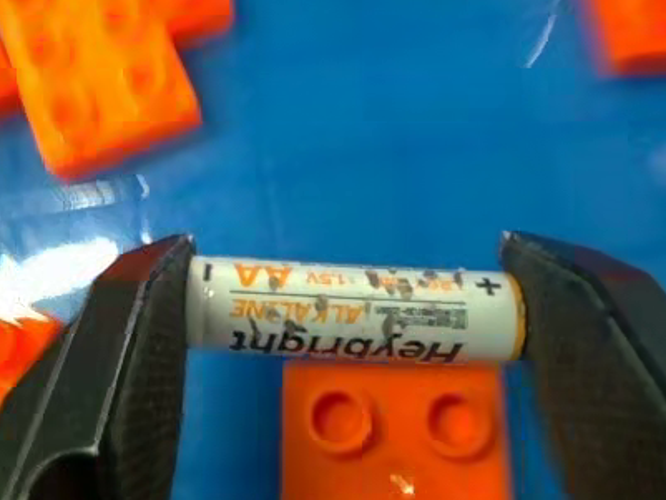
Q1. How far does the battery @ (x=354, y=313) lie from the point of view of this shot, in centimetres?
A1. 9.5 cm.

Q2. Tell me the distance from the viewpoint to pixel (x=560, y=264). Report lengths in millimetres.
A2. 89 mm.

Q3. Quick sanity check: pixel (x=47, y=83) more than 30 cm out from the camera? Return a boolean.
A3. False

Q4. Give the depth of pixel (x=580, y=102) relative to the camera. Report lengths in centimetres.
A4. 14.3 cm.

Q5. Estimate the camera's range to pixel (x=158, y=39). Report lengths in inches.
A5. 5.1 in.

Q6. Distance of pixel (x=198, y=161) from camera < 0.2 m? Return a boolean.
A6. True

